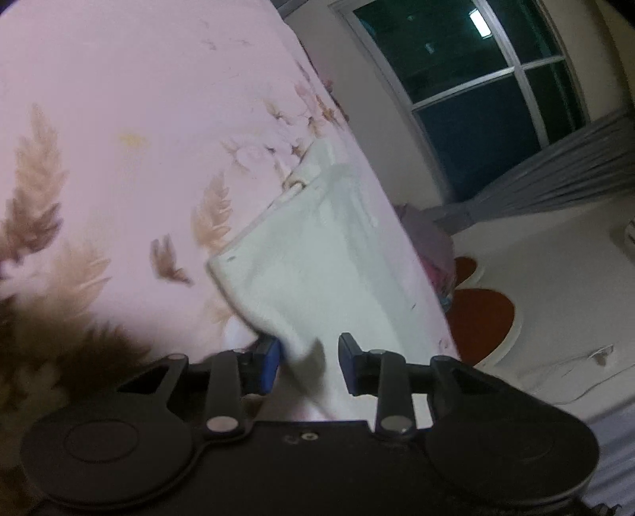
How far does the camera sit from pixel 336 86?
167.4 cm

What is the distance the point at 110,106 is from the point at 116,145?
0.02 m

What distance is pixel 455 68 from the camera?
1468 mm

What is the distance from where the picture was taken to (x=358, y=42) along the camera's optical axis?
58.56 inches

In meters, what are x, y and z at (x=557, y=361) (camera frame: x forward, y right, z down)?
(1.048, 1.243, 0.460)

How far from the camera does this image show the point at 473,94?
153.2cm

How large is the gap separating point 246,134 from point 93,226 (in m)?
0.14

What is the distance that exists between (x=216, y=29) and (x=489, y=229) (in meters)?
2.27

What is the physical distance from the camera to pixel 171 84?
0.440ft

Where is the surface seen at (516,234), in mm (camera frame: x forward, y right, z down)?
(1896, 1607, -279)

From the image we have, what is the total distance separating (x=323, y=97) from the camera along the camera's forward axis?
1.330 feet

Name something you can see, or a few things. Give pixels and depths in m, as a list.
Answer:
- garment (318,254): 0.202 m

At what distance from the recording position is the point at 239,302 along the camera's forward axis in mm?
133

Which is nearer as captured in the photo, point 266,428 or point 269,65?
point 266,428

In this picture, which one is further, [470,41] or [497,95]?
[497,95]

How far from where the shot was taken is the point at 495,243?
6.510 feet

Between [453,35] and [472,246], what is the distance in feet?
5.20

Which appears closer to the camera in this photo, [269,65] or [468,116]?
[269,65]
